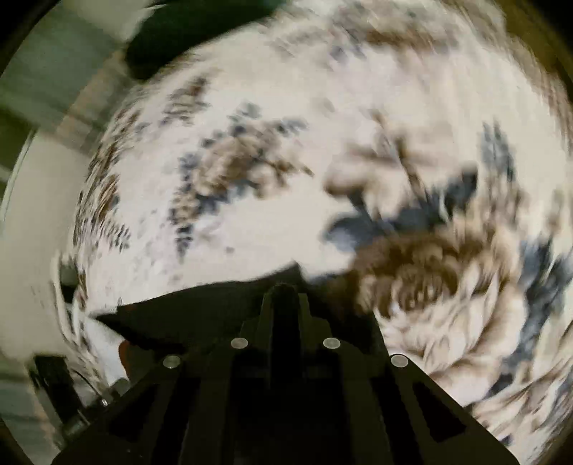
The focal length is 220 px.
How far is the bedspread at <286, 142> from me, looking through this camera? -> ~10.4 in
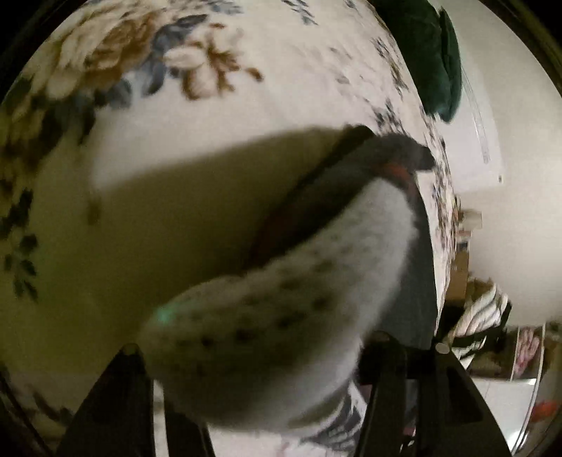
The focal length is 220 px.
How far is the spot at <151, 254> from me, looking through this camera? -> ~3.5 in
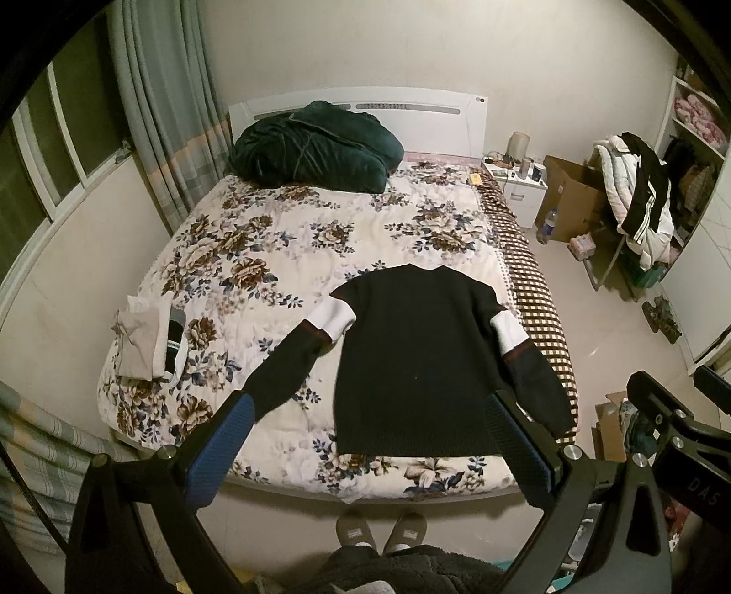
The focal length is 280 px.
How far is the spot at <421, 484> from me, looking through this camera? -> ~20.1 in
